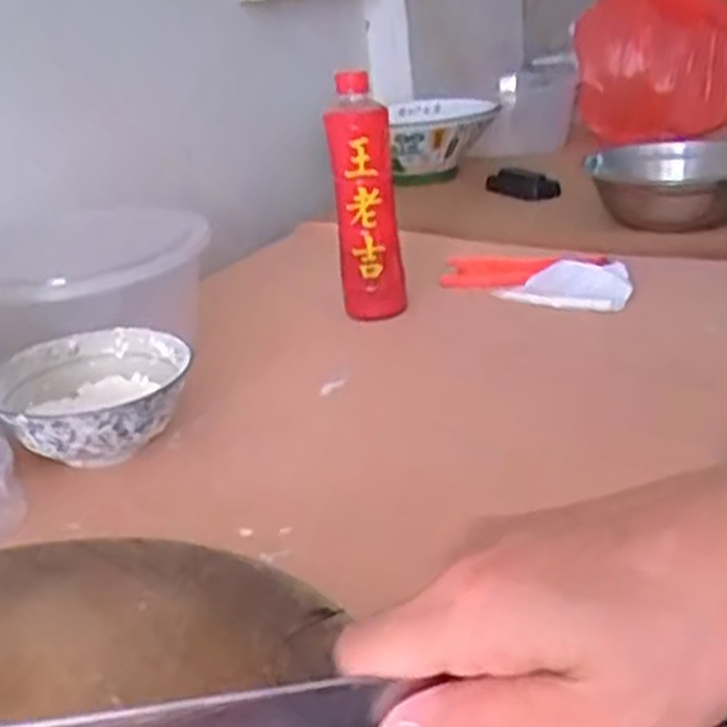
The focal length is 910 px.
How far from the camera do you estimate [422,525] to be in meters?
1.008

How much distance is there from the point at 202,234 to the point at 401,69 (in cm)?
78.4

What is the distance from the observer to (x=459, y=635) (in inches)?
8.60

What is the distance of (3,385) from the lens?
0.683 metres

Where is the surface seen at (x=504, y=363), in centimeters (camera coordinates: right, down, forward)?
(14.2, 0.0, 92.8)

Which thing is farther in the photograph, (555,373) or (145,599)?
(555,373)

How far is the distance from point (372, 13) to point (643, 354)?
78.8 cm

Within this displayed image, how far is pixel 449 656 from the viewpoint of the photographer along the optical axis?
220 millimetres

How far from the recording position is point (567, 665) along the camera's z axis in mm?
208

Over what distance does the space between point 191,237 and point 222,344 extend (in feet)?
1.062

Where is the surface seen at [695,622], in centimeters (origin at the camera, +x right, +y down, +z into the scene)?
(7.3, 5.7, 20.5)

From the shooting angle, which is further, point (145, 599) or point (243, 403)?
point (243, 403)

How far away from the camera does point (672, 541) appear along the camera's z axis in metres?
0.214

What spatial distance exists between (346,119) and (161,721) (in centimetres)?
68.1

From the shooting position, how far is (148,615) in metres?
0.441

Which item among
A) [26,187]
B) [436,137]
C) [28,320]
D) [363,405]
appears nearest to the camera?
[28,320]

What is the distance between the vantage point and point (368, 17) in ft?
4.675

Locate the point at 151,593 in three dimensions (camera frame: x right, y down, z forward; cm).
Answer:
(-10.5, 11.4, 45.4)

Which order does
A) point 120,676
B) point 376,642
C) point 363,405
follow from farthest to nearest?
point 363,405
point 120,676
point 376,642

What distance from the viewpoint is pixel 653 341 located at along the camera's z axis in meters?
0.911

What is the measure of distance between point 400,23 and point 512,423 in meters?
0.779

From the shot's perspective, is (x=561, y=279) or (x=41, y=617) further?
(x=561, y=279)

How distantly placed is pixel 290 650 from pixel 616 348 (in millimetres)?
594
